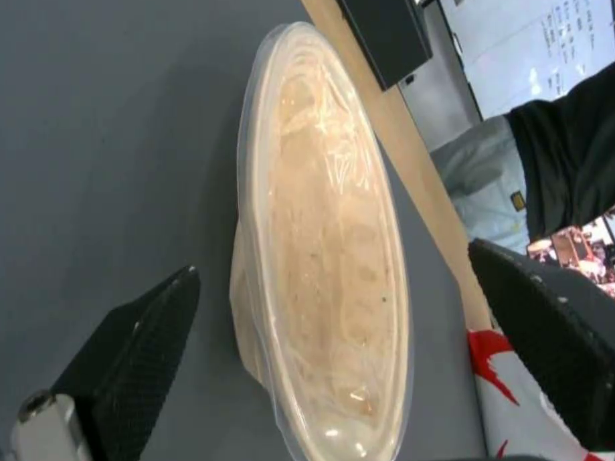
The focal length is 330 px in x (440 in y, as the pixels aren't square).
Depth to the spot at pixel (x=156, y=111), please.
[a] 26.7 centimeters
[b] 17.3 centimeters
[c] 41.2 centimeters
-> [b] 17.3 centimeters
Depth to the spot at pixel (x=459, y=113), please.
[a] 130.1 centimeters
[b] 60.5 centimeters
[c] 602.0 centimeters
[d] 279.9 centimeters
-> [d] 279.9 centimeters
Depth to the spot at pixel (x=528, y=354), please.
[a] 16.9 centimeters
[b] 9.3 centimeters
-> [b] 9.3 centimeters
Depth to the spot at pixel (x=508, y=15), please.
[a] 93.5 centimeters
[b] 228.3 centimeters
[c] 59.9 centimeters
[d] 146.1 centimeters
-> [b] 228.3 centimeters
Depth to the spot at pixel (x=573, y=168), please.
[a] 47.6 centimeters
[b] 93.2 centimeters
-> [b] 93.2 centimeters
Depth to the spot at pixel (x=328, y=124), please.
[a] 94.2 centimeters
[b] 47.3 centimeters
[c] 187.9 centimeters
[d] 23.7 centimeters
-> [d] 23.7 centimeters
